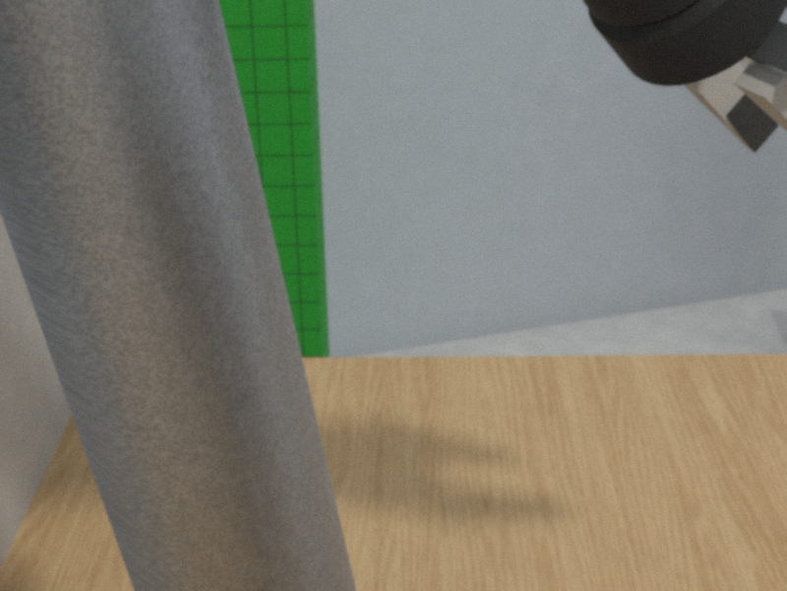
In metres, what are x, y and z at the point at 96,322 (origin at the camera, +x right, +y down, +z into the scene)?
(-0.090, 0.008, 0.394)

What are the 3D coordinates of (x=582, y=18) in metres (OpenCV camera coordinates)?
(0.418, -0.612, 2.868)

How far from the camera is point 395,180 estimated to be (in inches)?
114.15

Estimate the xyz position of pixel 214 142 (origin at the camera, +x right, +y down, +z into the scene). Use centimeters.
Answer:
(-5.3, -4.5, 38.3)

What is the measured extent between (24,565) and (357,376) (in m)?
0.356

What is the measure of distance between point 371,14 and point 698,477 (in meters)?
1.879

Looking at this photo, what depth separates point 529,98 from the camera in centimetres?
291.1

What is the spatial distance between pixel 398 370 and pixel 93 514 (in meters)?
0.319

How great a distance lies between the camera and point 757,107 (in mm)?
626

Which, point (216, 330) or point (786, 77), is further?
point (786, 77)

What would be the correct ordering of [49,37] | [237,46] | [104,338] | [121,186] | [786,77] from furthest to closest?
[237,46] > [786,77] > [104,338] > [121,186] > [49,37]

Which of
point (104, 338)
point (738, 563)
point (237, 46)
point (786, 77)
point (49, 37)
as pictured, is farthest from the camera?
point (237, 46)

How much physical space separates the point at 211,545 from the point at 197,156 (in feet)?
0.455

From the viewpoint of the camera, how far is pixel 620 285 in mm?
3191

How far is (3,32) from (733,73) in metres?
0.375

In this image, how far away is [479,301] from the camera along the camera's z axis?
3.094 metres

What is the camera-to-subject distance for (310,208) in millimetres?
1948

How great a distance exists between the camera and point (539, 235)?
3066mm

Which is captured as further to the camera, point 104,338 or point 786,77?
point 786,77

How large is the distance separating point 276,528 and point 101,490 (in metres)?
0.062

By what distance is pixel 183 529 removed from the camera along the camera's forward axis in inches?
17.10

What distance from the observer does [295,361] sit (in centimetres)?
44.2

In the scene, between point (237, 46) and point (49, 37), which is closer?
point (49, 37)
